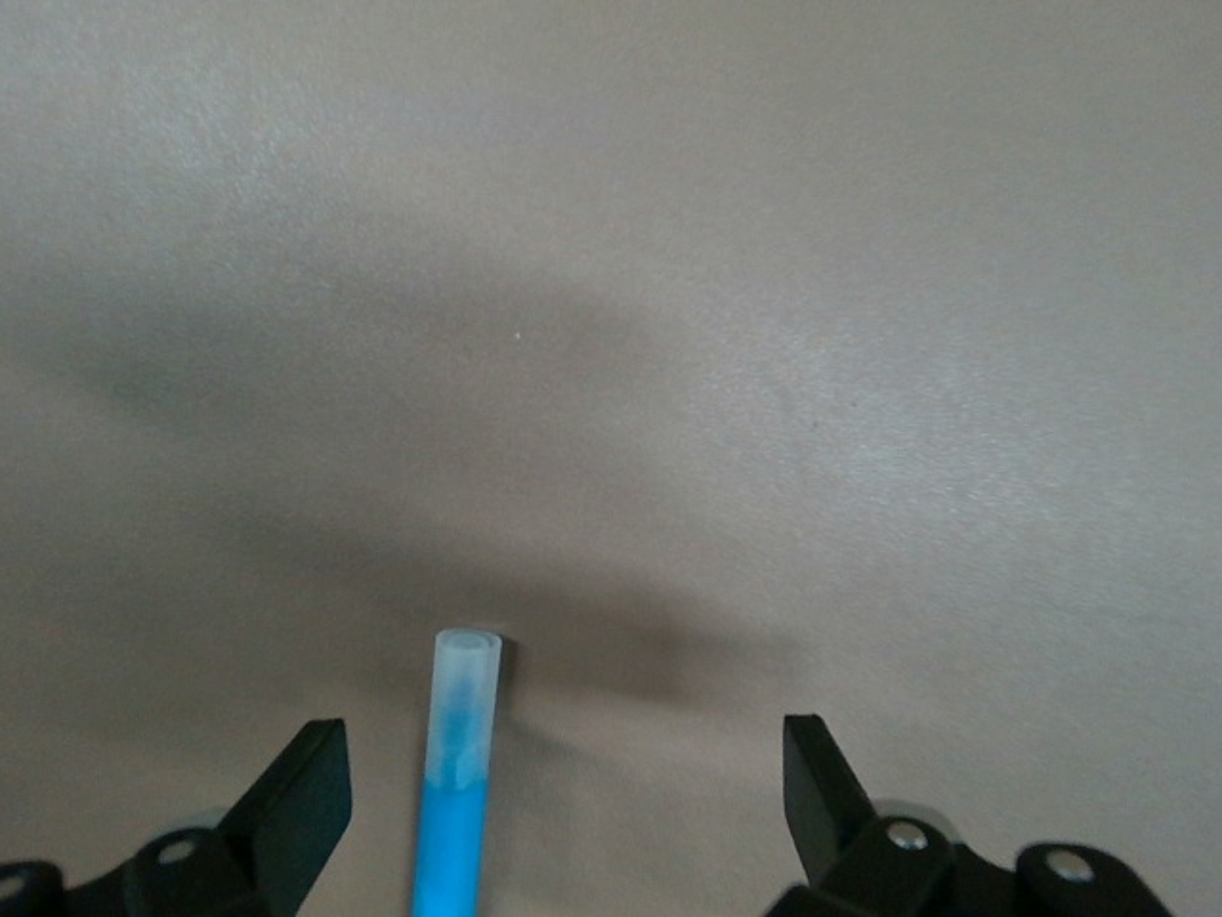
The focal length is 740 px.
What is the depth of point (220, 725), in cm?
17.7
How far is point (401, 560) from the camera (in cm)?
17.3
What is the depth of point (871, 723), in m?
0.180
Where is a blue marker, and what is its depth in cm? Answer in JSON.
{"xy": [464, 658], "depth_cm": 17.0}
